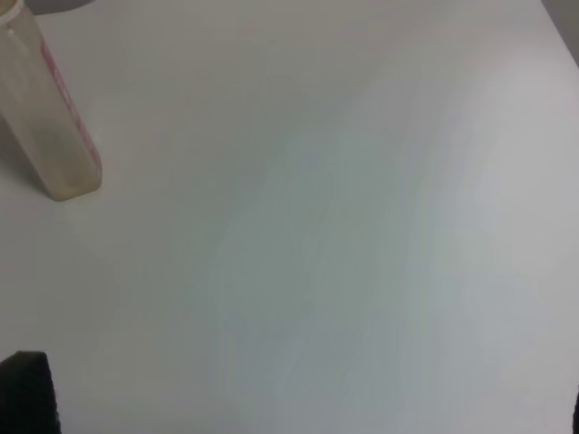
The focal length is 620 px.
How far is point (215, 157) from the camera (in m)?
0.46
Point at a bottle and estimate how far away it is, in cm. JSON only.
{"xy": [14, 62], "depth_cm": 34.9}
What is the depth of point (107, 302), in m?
0.39
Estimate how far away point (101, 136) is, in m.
0.48
